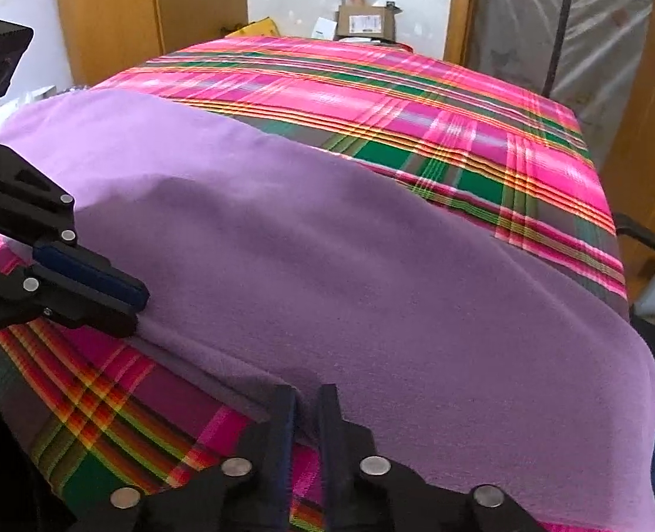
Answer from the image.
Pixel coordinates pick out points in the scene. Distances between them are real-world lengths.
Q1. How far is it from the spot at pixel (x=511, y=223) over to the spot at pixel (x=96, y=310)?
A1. As the crow flies, the spot at pixel (x=511, y=223) to the spot at pixel (x=96, y=310) is 9.6 inches.

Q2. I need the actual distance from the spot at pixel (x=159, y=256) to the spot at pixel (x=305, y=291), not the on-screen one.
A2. The spot at pixel (x=159, y=256) and the spot at pixel (x=305, y=291) sit about 3.1 inches from each other.

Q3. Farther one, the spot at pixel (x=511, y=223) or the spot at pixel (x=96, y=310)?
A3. In terms of distance to the camera, between the spot at pixel (x=511, y=223) and the spot at pixel (x=96, y=310) the larger belongs to the spot at pixel (x=511, y=223).

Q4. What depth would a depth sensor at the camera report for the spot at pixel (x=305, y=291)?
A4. The spot at pixel (x=305, y=291) appears at a camera distance of 6.2 inches.

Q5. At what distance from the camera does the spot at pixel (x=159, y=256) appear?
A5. From the viewpoint of this photo, the spot at pixel (x=159, y=256) is 6.7 inches away.

